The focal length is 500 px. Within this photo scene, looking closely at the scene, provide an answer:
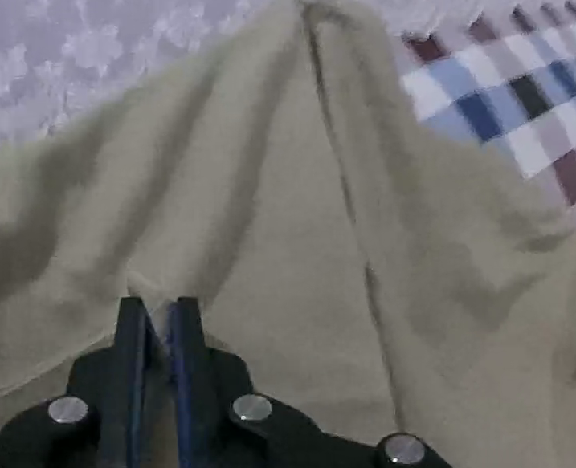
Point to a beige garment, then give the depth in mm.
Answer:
(207, 189), 154 mm

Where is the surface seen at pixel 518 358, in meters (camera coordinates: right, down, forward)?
(0.097, 0.051, 0.183)

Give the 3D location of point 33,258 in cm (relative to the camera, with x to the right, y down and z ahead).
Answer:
(-7.2, 0.8, 12.8)

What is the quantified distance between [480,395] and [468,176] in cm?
8.5

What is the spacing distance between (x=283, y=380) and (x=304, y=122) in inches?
3.51

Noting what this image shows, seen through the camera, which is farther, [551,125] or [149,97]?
[551,125]

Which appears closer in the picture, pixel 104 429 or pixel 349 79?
pixel 104 429

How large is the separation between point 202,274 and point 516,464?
0.15 m

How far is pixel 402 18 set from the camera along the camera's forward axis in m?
0.24

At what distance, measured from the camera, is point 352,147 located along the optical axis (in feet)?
0.58

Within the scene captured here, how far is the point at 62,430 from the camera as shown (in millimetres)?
67

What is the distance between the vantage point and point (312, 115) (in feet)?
0.58

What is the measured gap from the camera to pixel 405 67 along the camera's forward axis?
226 millimetres

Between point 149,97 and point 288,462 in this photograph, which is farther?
point 149,97

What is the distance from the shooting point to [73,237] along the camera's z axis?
137 millimetres

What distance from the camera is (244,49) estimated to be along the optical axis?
0.597 ft

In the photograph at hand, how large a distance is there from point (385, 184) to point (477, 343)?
0.233ft

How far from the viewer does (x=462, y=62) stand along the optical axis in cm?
23.8
